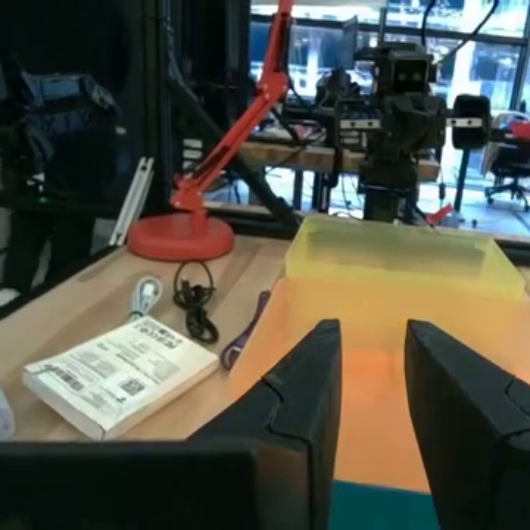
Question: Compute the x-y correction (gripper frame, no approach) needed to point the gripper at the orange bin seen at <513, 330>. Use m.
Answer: Move the gripper 0.162 meters to the right and 0.169 meters down.

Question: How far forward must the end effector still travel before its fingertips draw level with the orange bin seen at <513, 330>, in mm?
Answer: That'd be 323 millimeters.

